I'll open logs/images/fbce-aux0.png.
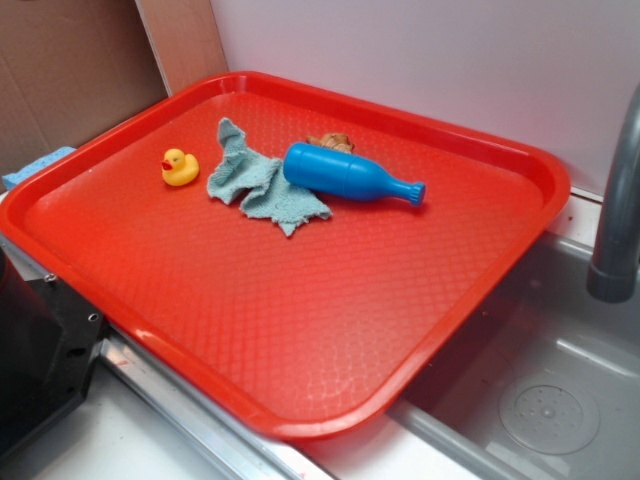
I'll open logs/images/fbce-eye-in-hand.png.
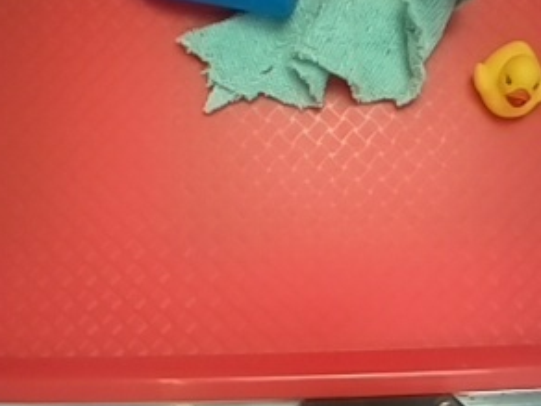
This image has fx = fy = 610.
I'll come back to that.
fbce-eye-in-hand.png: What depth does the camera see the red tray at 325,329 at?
0.282 meters

